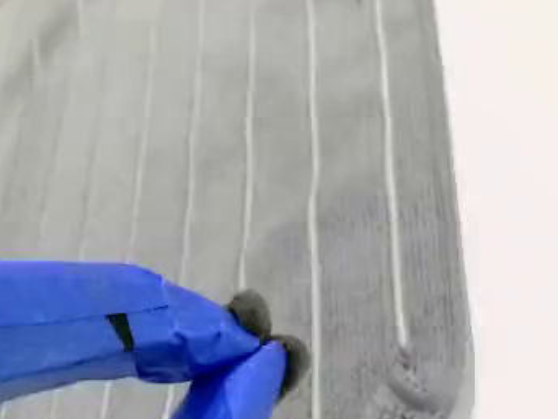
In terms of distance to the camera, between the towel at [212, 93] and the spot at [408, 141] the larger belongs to the towel at [212, 93].
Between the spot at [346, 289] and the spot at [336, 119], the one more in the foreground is the spot at [346, 289].
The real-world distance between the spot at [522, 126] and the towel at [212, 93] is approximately 11.3 cm.
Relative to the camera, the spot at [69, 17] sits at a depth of 35.0 cm.
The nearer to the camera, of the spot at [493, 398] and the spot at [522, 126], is the spot at [493, 398].
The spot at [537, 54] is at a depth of 18.4 cm.
